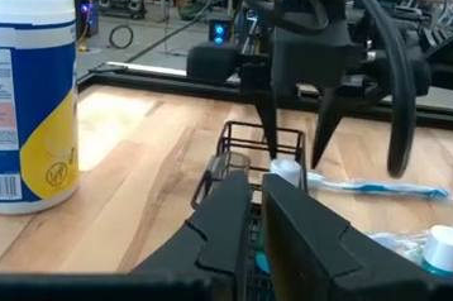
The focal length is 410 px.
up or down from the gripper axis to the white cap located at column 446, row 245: Down
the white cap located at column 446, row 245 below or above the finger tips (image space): Below
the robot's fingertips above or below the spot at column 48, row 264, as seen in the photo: Above
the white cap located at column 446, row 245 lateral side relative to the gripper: Right
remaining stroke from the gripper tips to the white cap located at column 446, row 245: 18.7 centimetres
